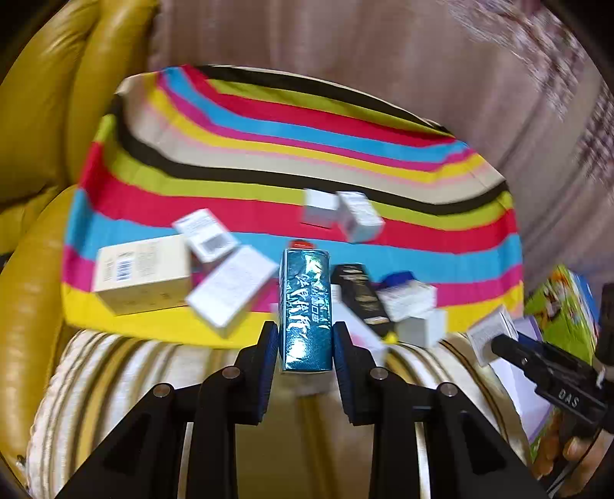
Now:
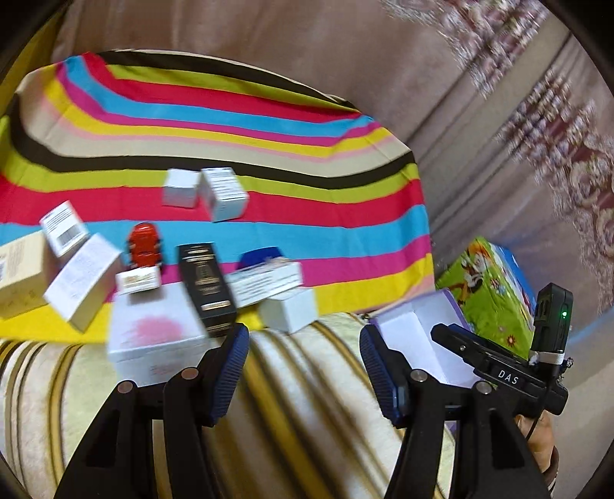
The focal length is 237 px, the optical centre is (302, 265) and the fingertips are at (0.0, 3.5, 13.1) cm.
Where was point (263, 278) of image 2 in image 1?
[410, 299]
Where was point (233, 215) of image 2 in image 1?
[368, 238]
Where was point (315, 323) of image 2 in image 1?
[442, 341]
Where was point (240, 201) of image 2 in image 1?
[377, 226]
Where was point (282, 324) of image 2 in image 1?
[420, 340]
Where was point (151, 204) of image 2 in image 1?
[288, 220]
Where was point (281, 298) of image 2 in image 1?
[424, 317]
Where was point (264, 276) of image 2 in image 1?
[411, 297]
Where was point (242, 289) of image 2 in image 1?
[395, 308]
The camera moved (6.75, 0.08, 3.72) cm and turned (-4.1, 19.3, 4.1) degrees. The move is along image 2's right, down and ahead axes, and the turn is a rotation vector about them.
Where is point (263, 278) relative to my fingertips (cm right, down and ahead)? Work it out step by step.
In image 1: (410, 299)
Lens distortion: too large to triangulate
Estimated depth ≈ 21.3 cm
Right of the camera = (x - centre x) · depth / focal length = (263 - 302) · 21.3 / 237 = -3.5 cm
Down from the camera = (y - centre y) · depth / focal length = (278 - 265) · 21.3 / 237 = 1.2 cm
Offset = (right, down, depth) - fingertips = (-3.5, 1.2, 21.3) - (0.0, 3.5, 13.1) = (-3.5, -2.3, 8.2) cm
Between the fingers? no
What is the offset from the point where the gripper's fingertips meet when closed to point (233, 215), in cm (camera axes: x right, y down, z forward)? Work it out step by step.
In image 1: (368, 238)
Lens distortion: too large to triangulate
Estimated depth ≈ 29.4 cm
Right of the camera ≈ -9.0 cm
Down from the camera ≈ -6.5 cm
Offset = (right, down, depth) - fingertips = (-9.0, -6.5, 29.4) - (0.0, 3.5, 13.1) = (-9.0, -10.0, 16.3) cm
Between the fingers? no
